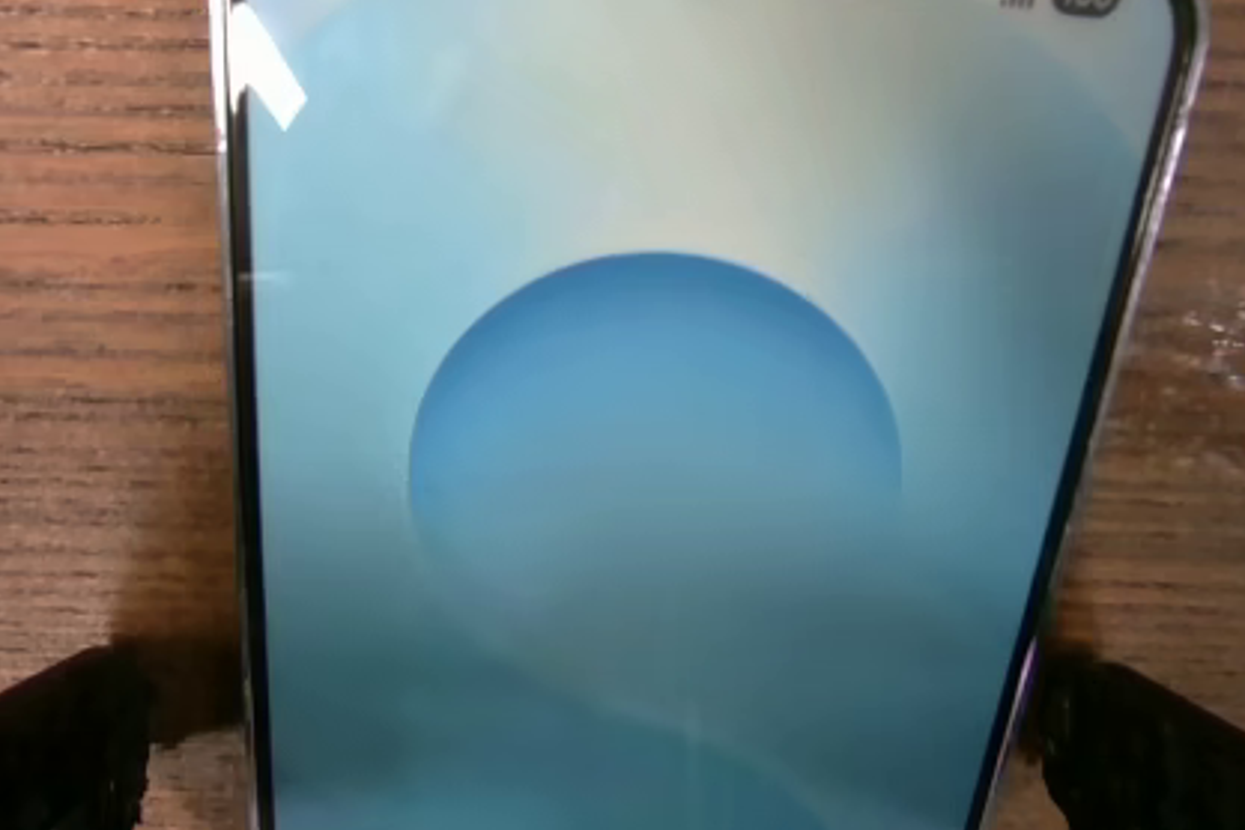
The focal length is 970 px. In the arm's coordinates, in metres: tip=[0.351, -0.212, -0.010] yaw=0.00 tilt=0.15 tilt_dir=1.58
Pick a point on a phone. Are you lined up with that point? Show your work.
Phone: at (697, 147)
Going straight down, the gripper lands at: (607, 706)
Offset right in the image ~ 0.007 m
Offset up in the image ~ 0.055 m
Image right, in the arm's axes = (cos(yaw), sin(yaw)) = (cos(0.00), sin(0.00)) = (1.000, 0.000)
Image up, in the arm's axes = (-sin(yaw), cos(yaw)) = (0.000, 1.000)
Move = offset right * image right + offset up * image up = 0.007 * (1.000, 0.000) + 0.055 * (0.000, 1.000) = (0.007, 0.055) m
Goal = tip + move = (0.351, -0.212) + (0.007, 0.055) = (0.358, -0.157) m
Distance to move = sqrt(0.007**2 + 0.055**2) = 0.055 m
Lined up (within 0.02 m)? 0.055 >= 0.02, so no
